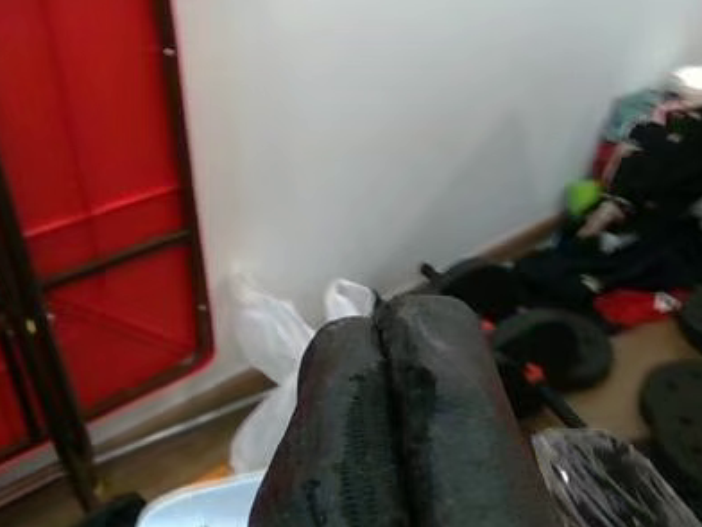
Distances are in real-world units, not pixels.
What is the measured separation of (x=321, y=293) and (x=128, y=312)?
0.397 meters

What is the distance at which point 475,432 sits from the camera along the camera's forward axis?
7.0cm

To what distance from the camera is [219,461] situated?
111.8 centimetres

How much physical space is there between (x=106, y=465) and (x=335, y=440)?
1110 millimetres

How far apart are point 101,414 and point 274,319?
25.5cm

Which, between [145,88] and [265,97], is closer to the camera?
[145,88]

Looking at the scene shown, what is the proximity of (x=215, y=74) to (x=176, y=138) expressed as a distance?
0.121m

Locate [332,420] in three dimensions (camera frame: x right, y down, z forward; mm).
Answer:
(-2, 16, 74)

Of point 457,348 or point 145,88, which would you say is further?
point 145,88

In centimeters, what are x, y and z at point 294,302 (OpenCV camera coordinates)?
(-9.4, 6.2, 121.6)

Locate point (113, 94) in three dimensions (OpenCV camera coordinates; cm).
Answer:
(-26.4, -18.8, 79.4)

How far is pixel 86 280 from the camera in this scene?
2.867 feet

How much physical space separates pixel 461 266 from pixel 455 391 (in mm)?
1175

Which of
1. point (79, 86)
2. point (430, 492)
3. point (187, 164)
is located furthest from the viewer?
point (187, 164)

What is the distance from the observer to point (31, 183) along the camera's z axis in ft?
2.562

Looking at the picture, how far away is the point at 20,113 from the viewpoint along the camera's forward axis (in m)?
0.739

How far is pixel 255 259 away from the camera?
3.661ft

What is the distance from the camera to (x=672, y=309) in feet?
4.605

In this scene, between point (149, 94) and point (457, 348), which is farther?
point (149, 94)

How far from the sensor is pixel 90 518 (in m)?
0.707

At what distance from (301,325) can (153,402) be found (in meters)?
0.280

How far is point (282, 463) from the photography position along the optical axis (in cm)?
7.5

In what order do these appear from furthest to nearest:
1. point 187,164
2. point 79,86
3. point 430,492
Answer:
point 187,164, point 79,86, point 430,492
